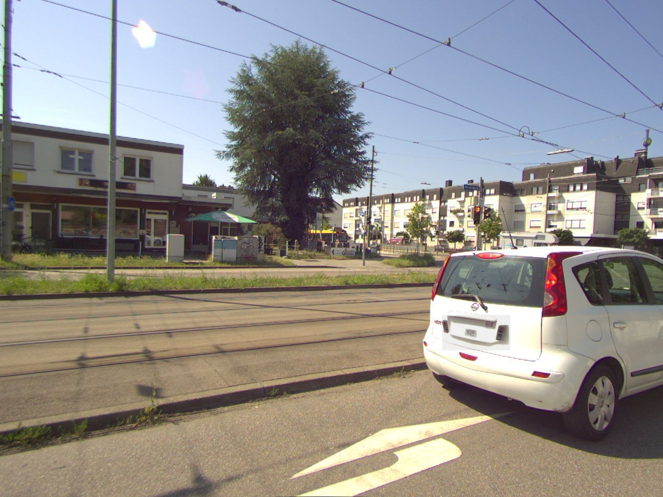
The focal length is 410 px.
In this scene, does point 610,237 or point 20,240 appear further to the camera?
point 610,237

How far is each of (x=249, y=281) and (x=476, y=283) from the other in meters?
8.10

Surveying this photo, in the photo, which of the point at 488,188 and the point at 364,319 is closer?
the point at 364,319

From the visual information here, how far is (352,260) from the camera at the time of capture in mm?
27514

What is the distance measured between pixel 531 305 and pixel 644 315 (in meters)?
1.36

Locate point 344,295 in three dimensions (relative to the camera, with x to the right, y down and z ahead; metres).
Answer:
(0.33, 1.18, 10.71)

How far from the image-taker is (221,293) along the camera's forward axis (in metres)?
10.3

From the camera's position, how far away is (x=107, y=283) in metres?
9.64

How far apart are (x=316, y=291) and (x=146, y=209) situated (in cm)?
2518

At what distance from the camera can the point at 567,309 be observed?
3259 millimetres

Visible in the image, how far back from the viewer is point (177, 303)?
28.0 ft

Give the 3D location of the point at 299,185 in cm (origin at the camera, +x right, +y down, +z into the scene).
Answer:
(-296, -557, 3781)

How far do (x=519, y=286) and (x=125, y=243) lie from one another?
22.7 m

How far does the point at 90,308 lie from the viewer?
7603mm

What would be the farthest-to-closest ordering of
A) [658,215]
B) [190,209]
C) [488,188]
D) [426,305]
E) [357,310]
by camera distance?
[488,188], [658,215], [190,209], [357,310], [426,305]

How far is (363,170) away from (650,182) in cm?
4799

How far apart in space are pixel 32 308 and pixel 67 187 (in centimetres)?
1903

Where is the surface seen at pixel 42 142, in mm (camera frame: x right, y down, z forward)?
(-16224, -5733, 22627)

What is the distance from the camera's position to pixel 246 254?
22925 mm

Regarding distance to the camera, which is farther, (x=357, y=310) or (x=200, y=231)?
(x=200, y=231)

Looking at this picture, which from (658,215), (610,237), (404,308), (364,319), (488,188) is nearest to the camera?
(364,319)

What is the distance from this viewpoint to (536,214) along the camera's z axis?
69.2 meters

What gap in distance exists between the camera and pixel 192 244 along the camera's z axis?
79.7ft
